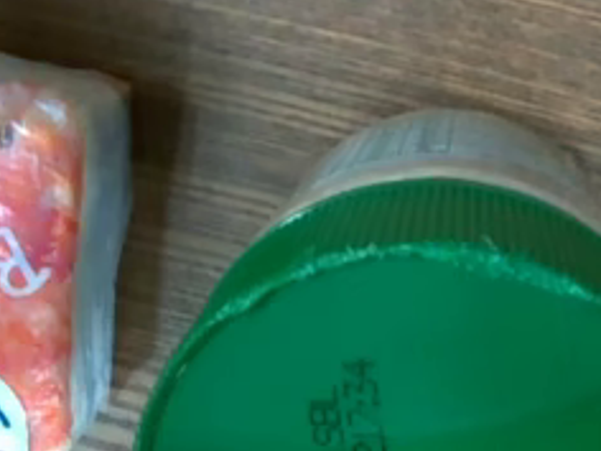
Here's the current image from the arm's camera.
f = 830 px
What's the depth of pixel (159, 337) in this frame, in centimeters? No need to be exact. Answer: The camera is 18 centimeters from pixel (159, 337).
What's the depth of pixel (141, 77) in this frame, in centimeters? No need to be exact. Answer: The camera is 17 centimeters from pixel (141, 77).
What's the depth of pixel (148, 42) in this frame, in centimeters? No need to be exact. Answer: The camera is 16 centimeters from pixel (148, 42).
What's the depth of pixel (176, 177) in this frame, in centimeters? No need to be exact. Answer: The camera is 17 centimeters from pixel (176, 177).
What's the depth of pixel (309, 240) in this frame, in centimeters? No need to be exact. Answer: The camera is 9 centimeters from pixel (309, 240).
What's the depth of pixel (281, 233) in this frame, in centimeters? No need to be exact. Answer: The camera is 10 centimeters from pixel (281, 233).
